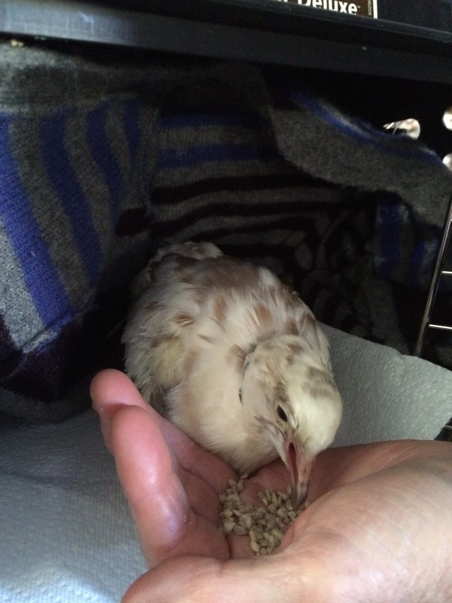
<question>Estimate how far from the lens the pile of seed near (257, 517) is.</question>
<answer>393 mm.</answer>
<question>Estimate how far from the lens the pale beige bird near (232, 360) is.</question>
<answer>422 mm.</answer>
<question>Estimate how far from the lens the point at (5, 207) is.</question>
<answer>356 mm.</answer>
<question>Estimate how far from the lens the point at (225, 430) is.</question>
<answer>418 mm.</answer>
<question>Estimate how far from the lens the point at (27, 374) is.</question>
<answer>402 mm.</answer>
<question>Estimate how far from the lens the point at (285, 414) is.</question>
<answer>392 mm.</answer>
